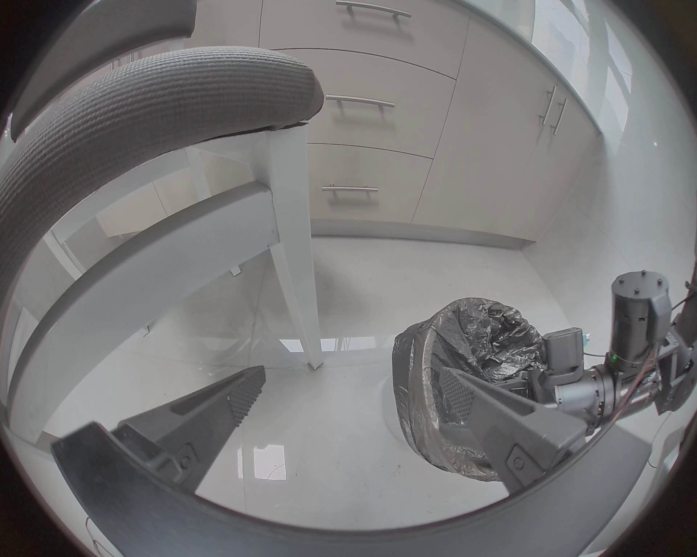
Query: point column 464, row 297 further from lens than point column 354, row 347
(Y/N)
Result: Y.
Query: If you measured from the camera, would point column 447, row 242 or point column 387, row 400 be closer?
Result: Pretty sure it's point column 387, row 400.
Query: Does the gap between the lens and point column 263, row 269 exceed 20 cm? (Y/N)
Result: Y.
